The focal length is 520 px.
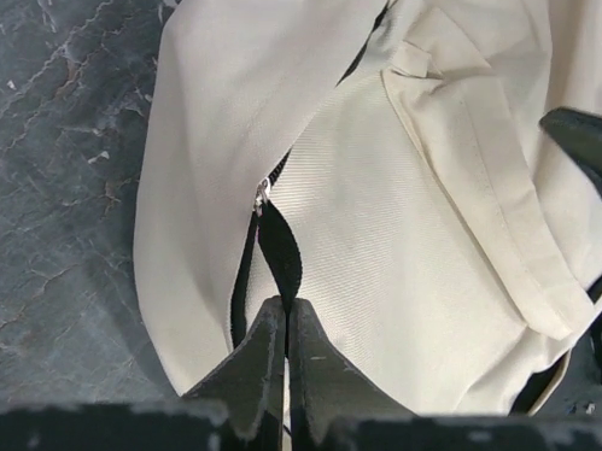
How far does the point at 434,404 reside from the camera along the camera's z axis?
309 millimetres

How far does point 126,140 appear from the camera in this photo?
8.93 inches

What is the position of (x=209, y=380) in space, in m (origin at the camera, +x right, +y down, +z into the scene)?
(-0.016, 0.027, 0.088)

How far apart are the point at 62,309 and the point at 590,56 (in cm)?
29.0

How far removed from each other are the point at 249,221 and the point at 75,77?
0.361 feet

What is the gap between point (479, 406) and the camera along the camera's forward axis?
13.27 inches

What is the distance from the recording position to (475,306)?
1.030 ft

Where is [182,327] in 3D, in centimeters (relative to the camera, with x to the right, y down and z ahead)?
(-4.7, 4.0, 20.4)

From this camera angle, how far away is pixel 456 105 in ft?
0.872

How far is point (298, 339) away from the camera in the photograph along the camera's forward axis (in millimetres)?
108

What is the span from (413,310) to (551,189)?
0.338ft

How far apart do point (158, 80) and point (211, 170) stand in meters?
0.044

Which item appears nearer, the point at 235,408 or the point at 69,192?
the point at 235,408

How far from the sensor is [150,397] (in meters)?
0.246

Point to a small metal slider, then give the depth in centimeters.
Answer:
(261, 201), 15.8 centimeters

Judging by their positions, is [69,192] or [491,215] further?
[491,215]

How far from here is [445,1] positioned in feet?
0.824

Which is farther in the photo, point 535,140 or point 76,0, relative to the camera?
point 535,140
